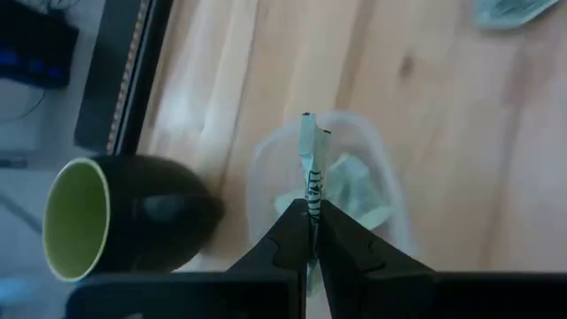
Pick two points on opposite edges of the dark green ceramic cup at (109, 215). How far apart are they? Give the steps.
Actual size ~ 13.4 cm
Edges: (43, 223), (220, 204)
Size in pixels = sqrt((220 - 43)**2 + (223 - 204)**2) = 178 px
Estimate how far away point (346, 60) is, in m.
0.227
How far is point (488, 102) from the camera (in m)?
0.179
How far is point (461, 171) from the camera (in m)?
0.182
